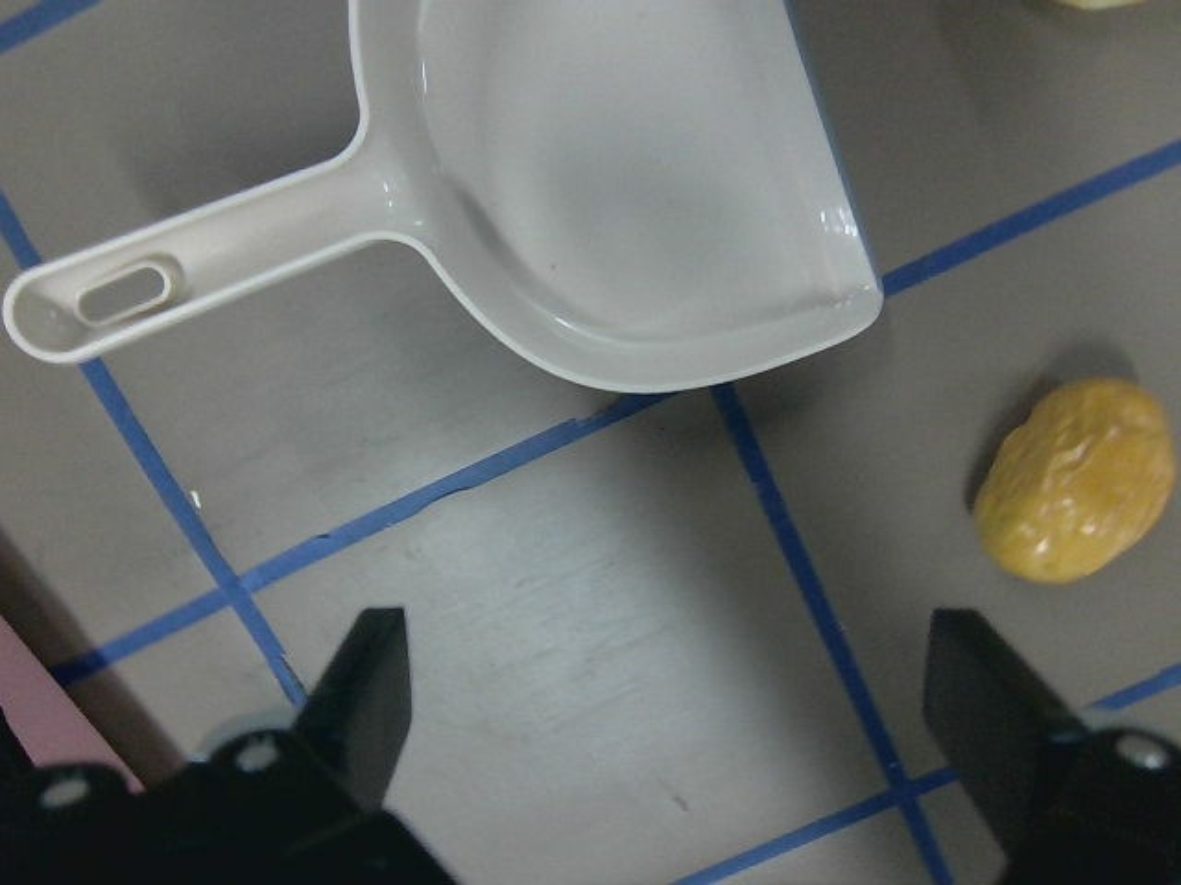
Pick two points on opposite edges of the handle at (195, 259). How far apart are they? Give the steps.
Real size ~ 3.4 cm
Edge pixels: (179, 215), (213, 307)
Apparent size = sqrt((213 - 179)**2 + (307 - 215)**2) = 98 px
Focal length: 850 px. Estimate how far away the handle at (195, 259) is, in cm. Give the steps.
Distance from the camera = focal length * real size / apparent size = 850 * 3.4 / 98 = 29.5 cm
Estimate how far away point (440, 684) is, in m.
0.394
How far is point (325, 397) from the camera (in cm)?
37.6
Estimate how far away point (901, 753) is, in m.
0.399
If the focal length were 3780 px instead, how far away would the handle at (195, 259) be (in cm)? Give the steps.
Distance from the camera = focal length * real size / apparent size = 3780 * 3.4 / 98 = 131.1 cm
